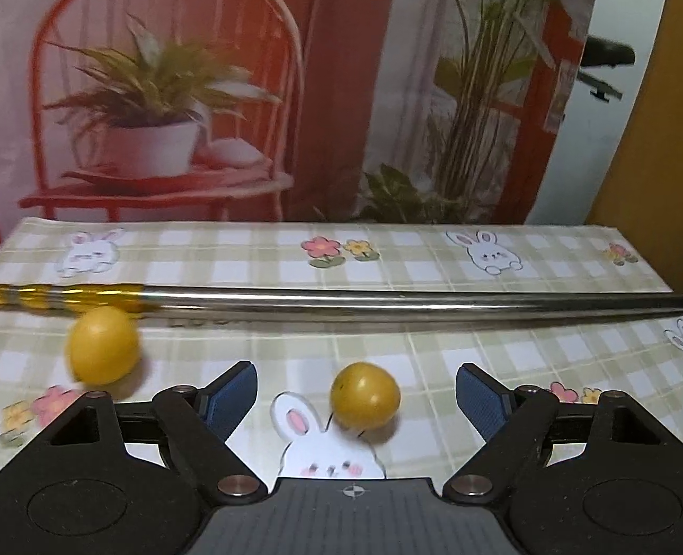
Who is nearer to the camera, the small round yellow-orange fruit at <365, 396> or the counter at <469, 340>?
A) the counter
B) the small round yellow-orange fruit
Answer:
B
From where this photo was taken, how far away is point <429, 341>?
A) 321 millimeters
B) 228 millimeters
Answer:
A
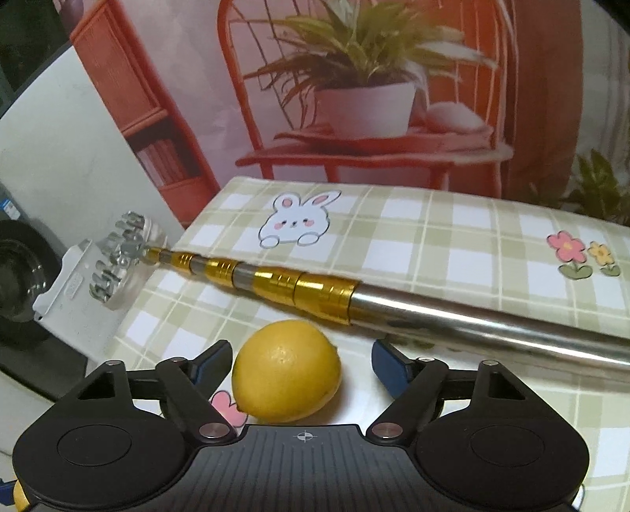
Who is nearer to the camera, the yellow lemon at <286, 372> or point <310, 224>?
A) the yellow lemon at <286, 372>
B) point <310, 224>
Answer:
A
From where this photo was taken, how far away is point <536, 127>?
A) 153 millimeters
B) 278 millimeters
Answer:
B
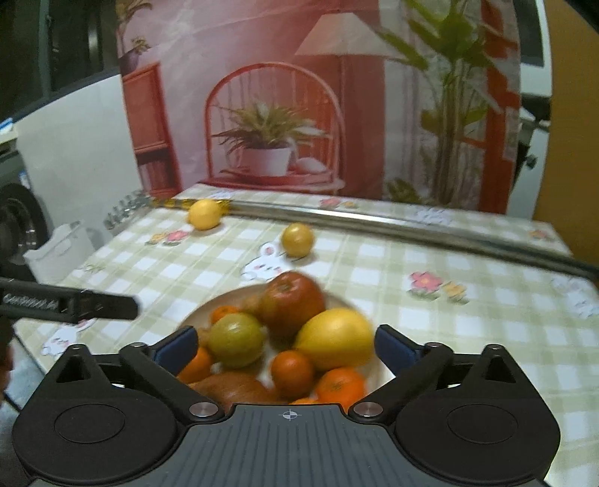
Who is nearer to the camera, the loose lemon at <204, 214> or the green-yellow fruit at <236, 339>?
A) the loose lemon
B) the green-yellow fruit
Answer:
B
From where this photo was taken, how far away is point <325, 61>?
A) 311 millimeters
B) 578 millimeters
C) 1988 millimeters
D) 1071 millimeters
Answer:
B
